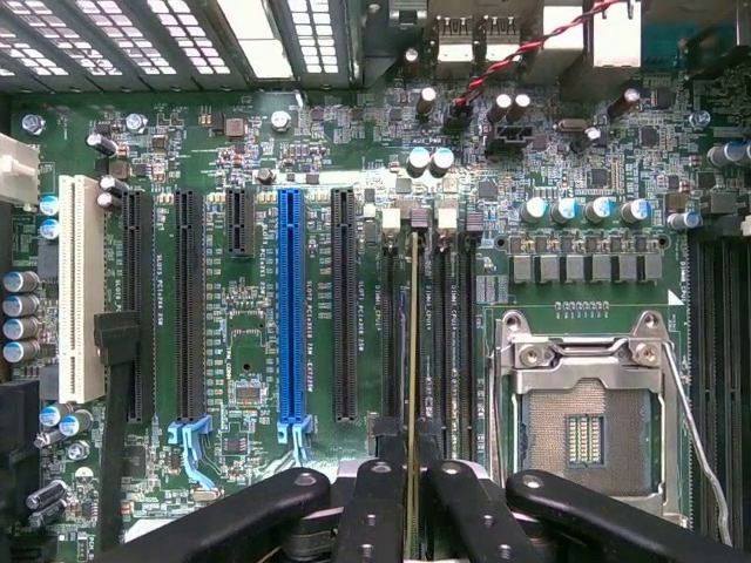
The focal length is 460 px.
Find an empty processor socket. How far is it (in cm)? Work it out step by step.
Location: (580, 429)
Edge pixels: (508, 414), (677, 412)
Span in pixels = √((677 - 508)² + (414 - 412)²) = 169 px
Actual span ≈ 6.9 cm
Distance from the camera = focal length · actual span / span in pixels = 460 · 6.9 / 169 = 18.8 cm
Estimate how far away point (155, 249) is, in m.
0.188
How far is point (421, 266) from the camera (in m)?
0.186
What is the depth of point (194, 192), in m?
0.182
